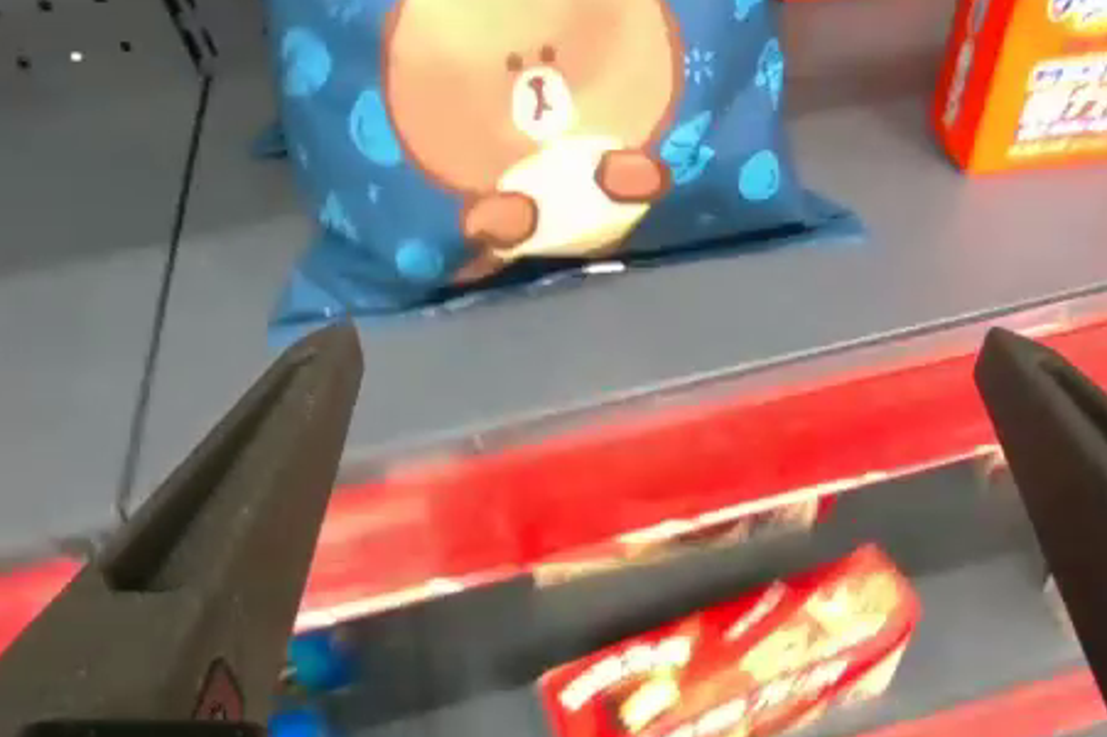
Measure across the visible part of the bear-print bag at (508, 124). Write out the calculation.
Real size ≈ 15.6 cm
Endpoints: (285, 133), (778, 114)
Size in the image = √((778 - 285)² + (133 - 114)²) = 493 px
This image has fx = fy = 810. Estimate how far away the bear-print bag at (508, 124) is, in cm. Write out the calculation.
Distance = focal length · real size / size in the image = 810 · 15.6 / 493 = 25.6 cm
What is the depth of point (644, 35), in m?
0.235
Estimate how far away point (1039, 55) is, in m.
0.282
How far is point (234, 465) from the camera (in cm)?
9.1
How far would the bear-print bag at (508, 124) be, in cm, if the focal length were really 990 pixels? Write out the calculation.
Distance = focal length · real size / size in the image = 990 · 15.6 / 493 = 31.3 cm
